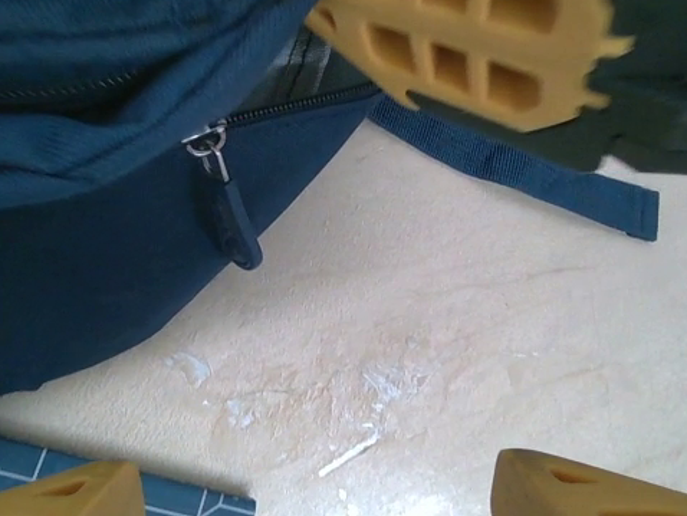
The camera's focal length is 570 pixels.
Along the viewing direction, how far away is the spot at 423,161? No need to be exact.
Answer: about 230 millimetres
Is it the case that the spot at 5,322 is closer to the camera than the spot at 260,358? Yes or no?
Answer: yes
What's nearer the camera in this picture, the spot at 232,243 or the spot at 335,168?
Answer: the spot at 232,243
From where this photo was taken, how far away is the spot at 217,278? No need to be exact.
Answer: about 191 millimetres
